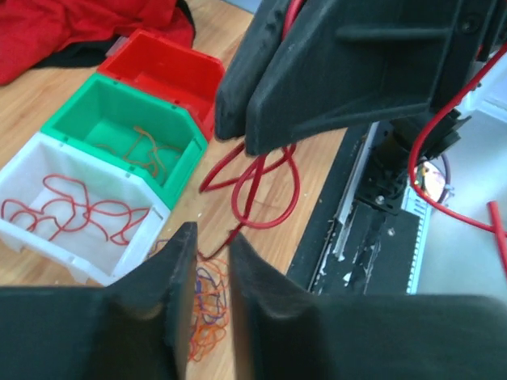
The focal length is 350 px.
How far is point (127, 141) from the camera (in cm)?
51.9
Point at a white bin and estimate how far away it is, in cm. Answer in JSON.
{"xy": [105, 255], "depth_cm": 42.7}
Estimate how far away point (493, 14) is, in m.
0.10
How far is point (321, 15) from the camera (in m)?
0.08
